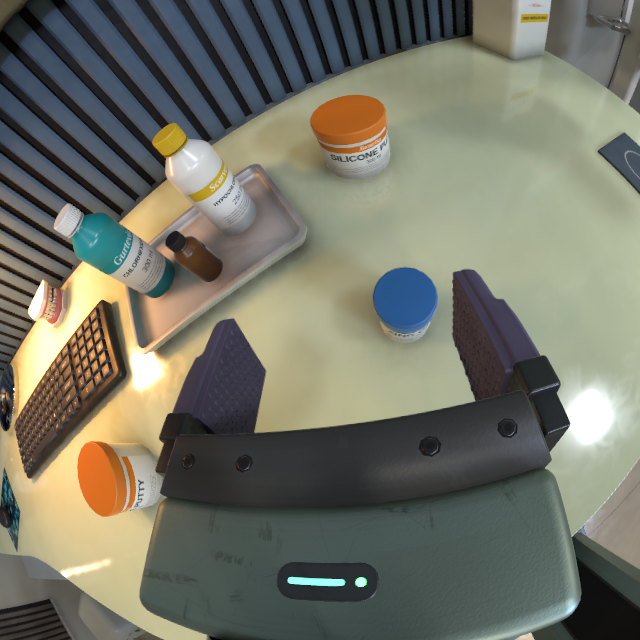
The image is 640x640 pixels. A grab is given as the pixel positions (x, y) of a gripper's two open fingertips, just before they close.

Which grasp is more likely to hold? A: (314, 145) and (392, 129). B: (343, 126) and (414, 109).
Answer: A

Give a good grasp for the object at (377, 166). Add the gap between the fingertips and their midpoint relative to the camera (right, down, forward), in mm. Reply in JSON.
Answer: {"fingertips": [[314, 143], [391, 127]], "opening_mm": 90, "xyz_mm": [37, -211, 292]}

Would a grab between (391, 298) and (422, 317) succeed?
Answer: No

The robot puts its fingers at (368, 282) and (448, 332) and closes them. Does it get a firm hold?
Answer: Yes

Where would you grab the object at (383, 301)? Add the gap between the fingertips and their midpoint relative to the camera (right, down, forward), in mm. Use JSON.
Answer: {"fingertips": [[362, 310], [447, 311]], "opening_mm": 70, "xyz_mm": [69, -8, 234]}

